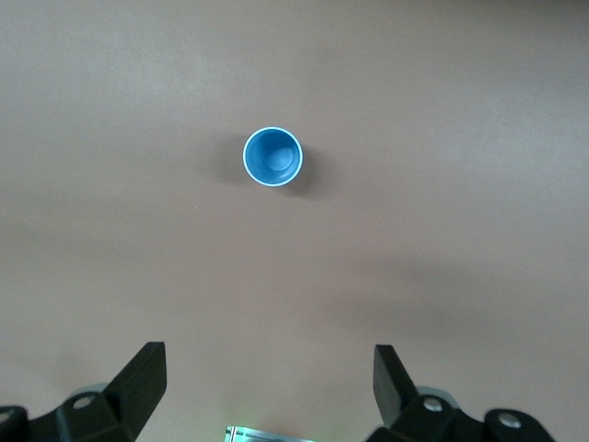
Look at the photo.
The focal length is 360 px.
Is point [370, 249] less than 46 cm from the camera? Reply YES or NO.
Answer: NO
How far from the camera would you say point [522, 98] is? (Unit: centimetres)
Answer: 55.1 cm
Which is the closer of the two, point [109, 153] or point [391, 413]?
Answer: point [391, 413]
